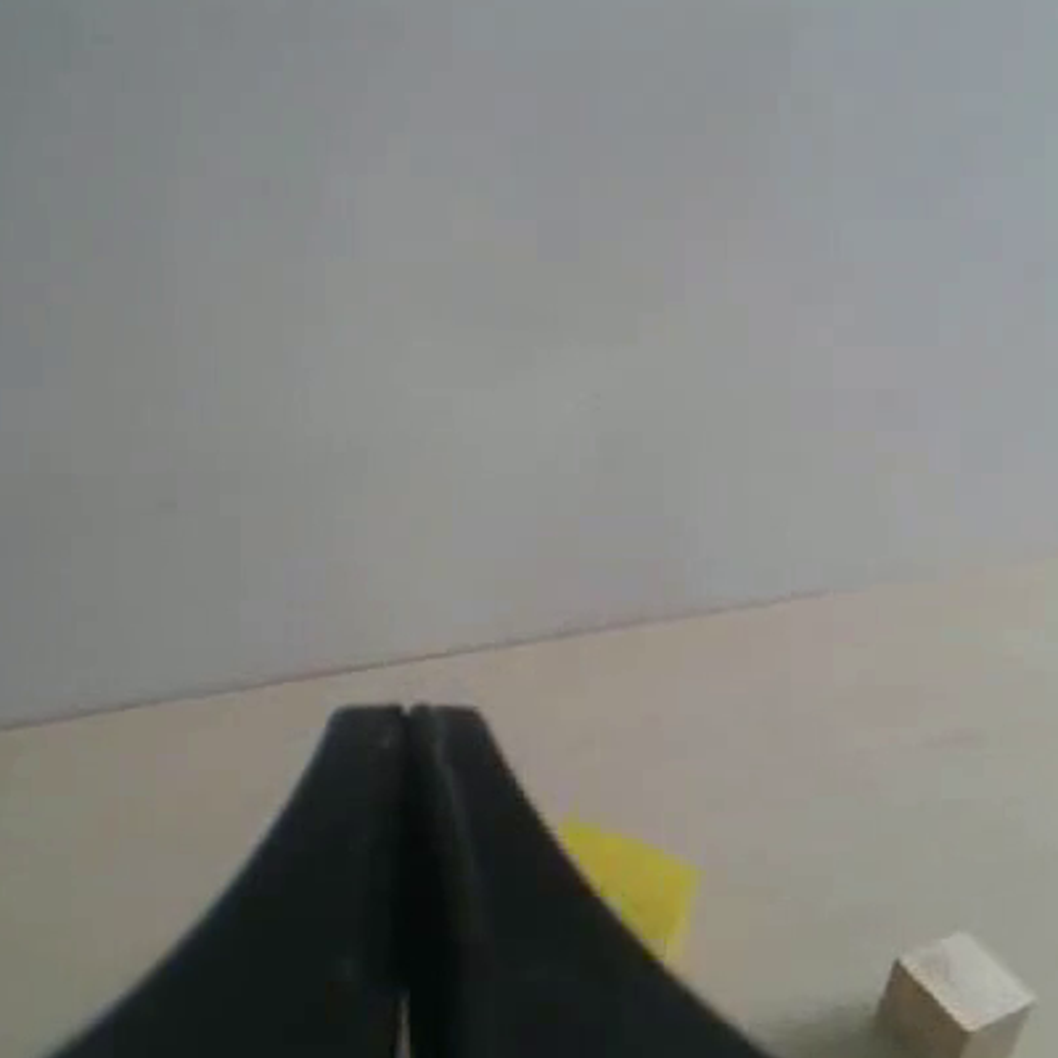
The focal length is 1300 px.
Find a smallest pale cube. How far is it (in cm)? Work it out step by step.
Position in the image: (958, 1011)
Opposite edges: (908, 1051), (998, 961)
Span in the image = √((998 - 908)² + (1051 - 961)²) = 127 px
Real span ≈ 5.3 cm
Distance = focal length × real span / span in the image = 1300 × 5.3 / 127 = 54.3 cm
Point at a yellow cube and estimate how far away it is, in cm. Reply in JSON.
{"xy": [636, 887], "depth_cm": 53.9}
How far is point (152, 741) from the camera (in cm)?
68.2
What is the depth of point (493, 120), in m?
0.590
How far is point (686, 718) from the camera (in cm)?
72.8
